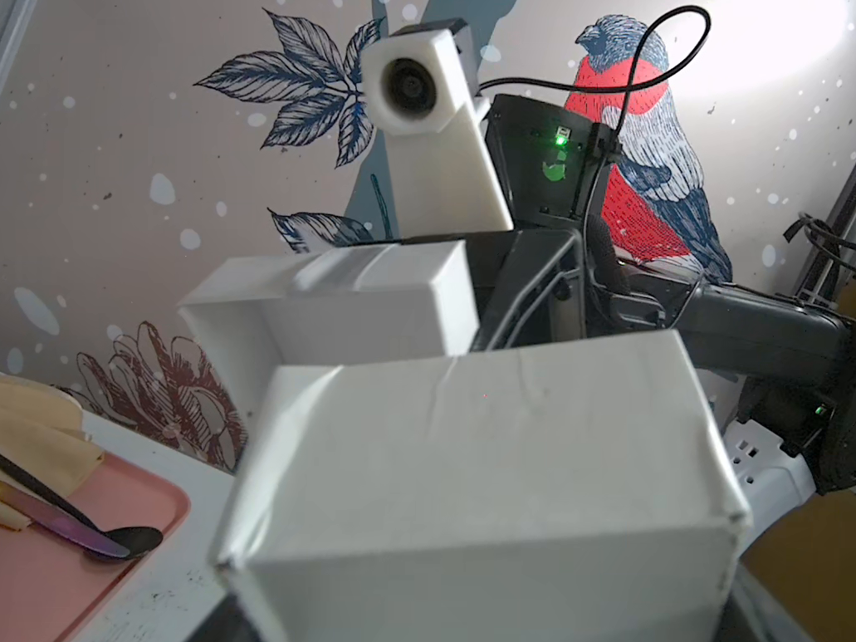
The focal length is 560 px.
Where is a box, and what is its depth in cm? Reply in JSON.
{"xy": [486, 526], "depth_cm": 7.4}
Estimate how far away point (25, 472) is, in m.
0.477
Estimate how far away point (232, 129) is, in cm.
66.1
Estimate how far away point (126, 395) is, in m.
0.693
